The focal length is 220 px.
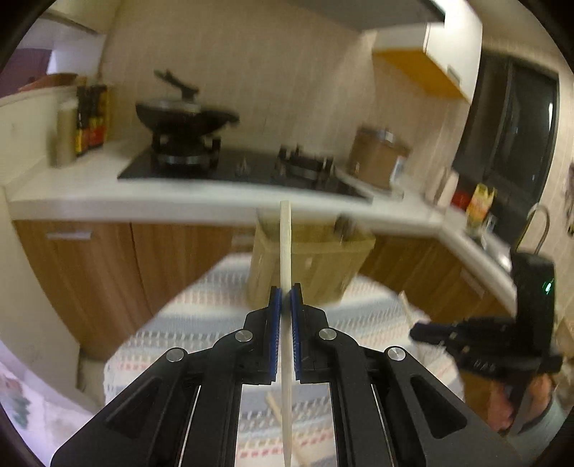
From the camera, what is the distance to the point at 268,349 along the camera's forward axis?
0.252 feet

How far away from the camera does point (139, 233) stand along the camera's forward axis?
1.295 feet

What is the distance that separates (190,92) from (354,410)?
28.63 inches

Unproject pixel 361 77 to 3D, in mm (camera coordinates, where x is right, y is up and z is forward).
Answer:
(382, 824, 862)

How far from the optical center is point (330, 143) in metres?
1.050

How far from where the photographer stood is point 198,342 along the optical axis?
0.281 metres

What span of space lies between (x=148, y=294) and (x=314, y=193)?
524 millimetres

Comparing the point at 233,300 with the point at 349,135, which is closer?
the point at 233,300

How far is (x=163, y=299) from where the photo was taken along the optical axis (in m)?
0.519

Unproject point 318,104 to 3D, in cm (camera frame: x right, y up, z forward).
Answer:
(14.8, 63.4, 90.3)

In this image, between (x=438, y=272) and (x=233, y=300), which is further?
(x=438, y=272)

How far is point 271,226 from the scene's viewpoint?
1.094 ft

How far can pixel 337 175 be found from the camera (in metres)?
0.827

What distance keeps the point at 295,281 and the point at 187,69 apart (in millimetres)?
905

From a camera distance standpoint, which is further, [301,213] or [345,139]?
[345,139]

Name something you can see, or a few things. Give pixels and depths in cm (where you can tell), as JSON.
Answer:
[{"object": "tap", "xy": [546, 222]}, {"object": "pale chopstick", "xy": [285, 248], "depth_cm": 12.8}, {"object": "beige slotted utensil basket", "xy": [322, 266], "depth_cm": 32.4}, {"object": "black wok", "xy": [183, 115], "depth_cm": 43.1}]

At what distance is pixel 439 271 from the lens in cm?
78.0

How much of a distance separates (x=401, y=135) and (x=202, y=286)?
137.9 cm
